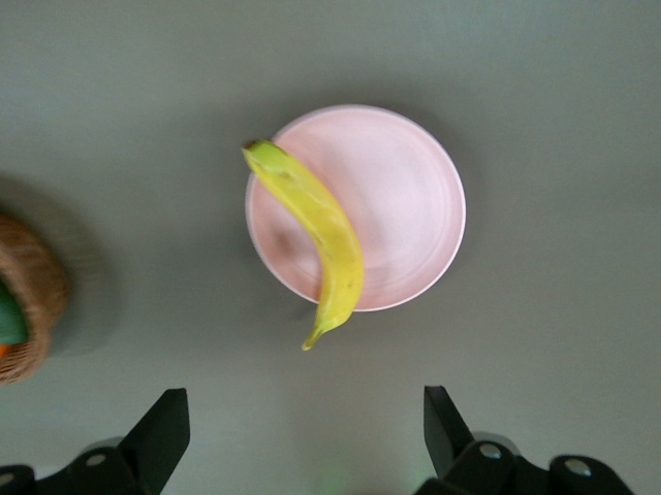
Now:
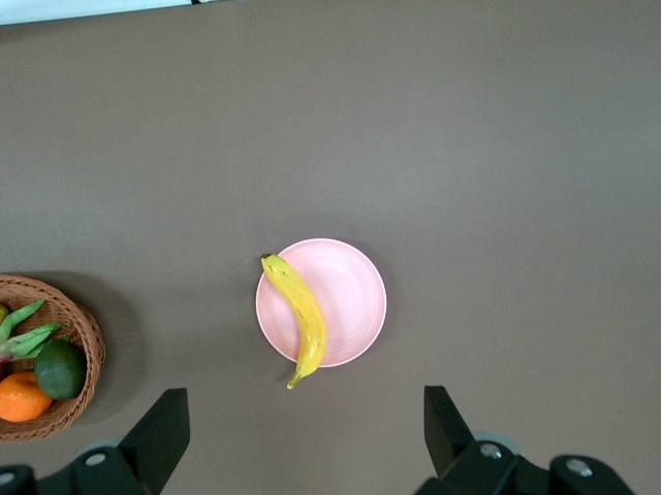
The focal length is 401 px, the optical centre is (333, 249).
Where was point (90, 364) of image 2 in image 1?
[27, 308]
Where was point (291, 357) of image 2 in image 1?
[310, 296]
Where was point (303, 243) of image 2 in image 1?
[319, 117]
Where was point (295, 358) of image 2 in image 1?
[316, 298]
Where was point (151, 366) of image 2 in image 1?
[126, 296]
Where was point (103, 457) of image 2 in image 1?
on the gripper
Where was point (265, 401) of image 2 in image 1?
[282, 342]
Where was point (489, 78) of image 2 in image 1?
out of view
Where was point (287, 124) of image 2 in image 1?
out of view
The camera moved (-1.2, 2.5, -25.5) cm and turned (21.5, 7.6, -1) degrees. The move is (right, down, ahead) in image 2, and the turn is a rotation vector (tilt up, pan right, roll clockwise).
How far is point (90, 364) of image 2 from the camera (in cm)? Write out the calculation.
Match in image 1: (27, 308)
Lens distortion: small
Corrected for the turn = (27, 308) rotated by (-21.5, -7.6, 1) degrees = (-128, 493)
Disparity in x = -128 − 90 = -218 px
Pixels from centre = -128 − 333 = -461 px
Depth = (focal length × move right − pixels from centre × move ahead) ÷ disparity = (401 × (-1.2) − (-461) × (-25.5)) ÷ (-218) = (-481.2 − 11755.5) ÷ (-218) = -12236.7 ÷ (-218) = 56.1 cm
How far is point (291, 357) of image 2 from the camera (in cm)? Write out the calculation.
Match in image 1: (310, 296)
Lens distortion: small
Corrected for the turn = (310, 296) rotated by (-21.5, -7.6, 1) degrees = (246, 466)
Disparity in y = 466 − 357 = 109 px
Pixels from centre = 466 − 249 = 217 px
Depth = (focal length × move down − pixels from centre × move ahead) ÷ disparity = (401 × 2.5 − 217 × (-25.5)) ÷ 109 = (1002.5 − (-5533.5)) ÷ 109 = 6536 ÷ 109 = 60.0 cm
